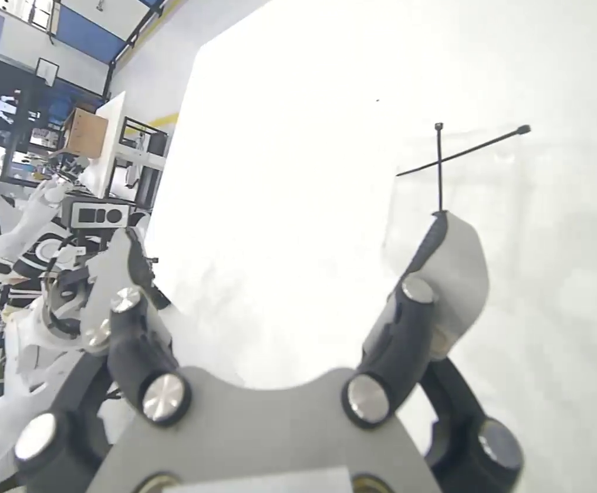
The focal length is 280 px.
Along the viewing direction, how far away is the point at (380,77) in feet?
0.9 feet

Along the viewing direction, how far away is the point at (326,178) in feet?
1.0 feet

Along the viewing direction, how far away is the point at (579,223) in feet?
0.6 feet

